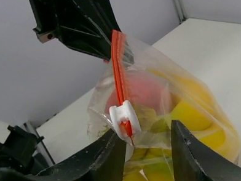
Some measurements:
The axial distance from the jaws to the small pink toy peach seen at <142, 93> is 1 inch.
